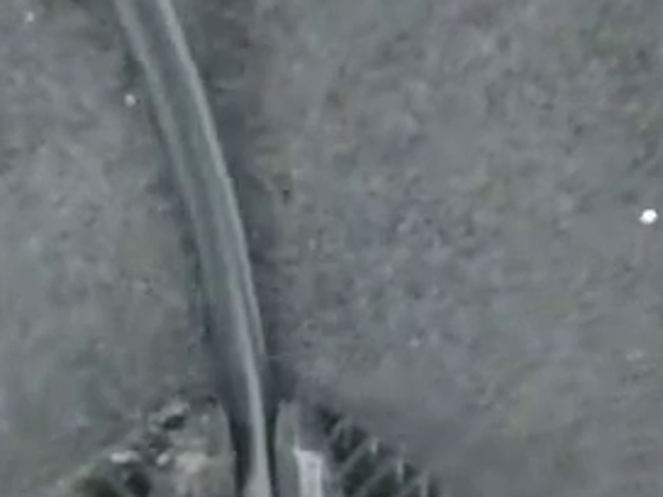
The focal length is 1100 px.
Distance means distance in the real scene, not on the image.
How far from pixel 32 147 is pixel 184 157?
0.044 ft

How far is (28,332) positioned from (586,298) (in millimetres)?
56

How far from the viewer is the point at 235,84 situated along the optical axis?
0.101m

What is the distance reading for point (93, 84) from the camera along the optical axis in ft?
0.328

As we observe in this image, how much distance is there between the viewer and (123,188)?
103mm

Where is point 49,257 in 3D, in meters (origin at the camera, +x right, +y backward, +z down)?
(-0.027, -0.105, 0.001)

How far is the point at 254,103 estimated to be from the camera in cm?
10.2

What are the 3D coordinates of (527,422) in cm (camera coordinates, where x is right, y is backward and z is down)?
(2.1, -11.6, 1.9)

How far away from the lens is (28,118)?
10.1 centimetres

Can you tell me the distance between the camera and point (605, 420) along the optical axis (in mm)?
116

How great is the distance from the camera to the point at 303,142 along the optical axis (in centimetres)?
10.3

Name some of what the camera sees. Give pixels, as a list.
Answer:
- black cable (152, 30)

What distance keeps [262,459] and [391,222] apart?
2.8 centimetres

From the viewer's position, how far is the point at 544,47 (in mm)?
101

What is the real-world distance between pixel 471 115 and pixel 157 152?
0.029 m
